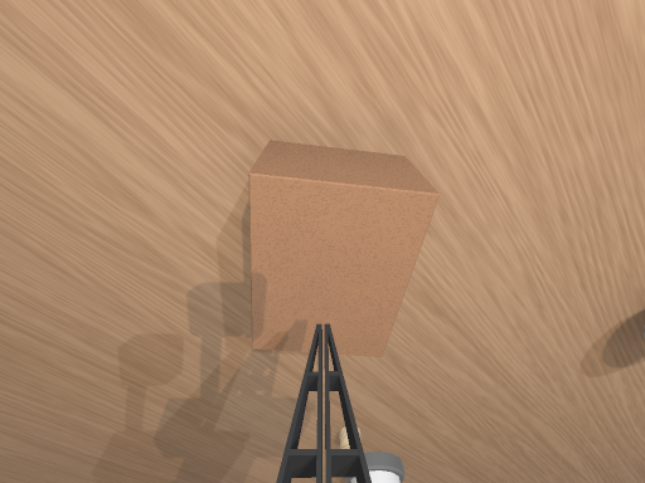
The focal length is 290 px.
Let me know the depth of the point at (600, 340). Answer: 29.5 centimetres.
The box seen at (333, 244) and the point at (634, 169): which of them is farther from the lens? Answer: The point at (634, 169).
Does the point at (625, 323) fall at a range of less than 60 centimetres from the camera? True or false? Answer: True.
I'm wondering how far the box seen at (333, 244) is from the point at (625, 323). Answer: 33.0 centimetres.
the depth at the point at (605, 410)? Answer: 36.7 centimetres.
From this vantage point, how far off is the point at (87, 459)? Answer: 42.8 centimetres.
